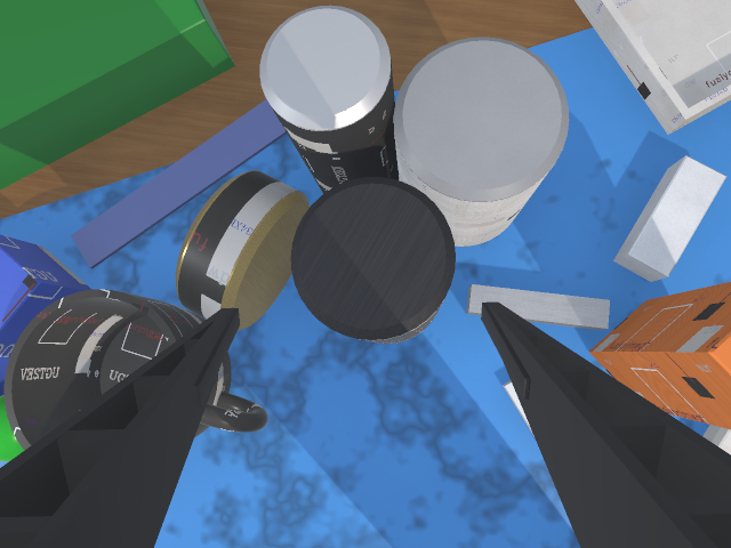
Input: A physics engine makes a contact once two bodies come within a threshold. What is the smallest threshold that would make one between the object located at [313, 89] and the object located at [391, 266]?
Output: 1.8 cm
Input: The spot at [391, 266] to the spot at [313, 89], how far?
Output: 7.5 cm
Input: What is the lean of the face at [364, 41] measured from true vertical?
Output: 90 deg
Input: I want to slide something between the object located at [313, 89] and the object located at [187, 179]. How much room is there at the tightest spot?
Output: 2.2 cm
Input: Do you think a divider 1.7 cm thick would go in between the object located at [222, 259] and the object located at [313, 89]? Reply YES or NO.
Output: NO
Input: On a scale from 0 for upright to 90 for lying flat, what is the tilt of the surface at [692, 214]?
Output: 90 deg
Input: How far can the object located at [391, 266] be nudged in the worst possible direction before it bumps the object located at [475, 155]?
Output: 0.7 cm
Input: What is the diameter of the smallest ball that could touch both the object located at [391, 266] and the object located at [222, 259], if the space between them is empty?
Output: 2.3 cm
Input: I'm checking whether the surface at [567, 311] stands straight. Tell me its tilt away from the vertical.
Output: 90 deg
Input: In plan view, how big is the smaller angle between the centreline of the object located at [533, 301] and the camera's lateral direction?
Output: 7 deg
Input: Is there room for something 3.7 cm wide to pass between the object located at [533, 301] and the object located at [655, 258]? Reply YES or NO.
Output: NO
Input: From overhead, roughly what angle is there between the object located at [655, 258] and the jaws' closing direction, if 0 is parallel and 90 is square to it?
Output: 57 deg
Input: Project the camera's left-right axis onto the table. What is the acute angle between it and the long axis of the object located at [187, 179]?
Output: 35 deg
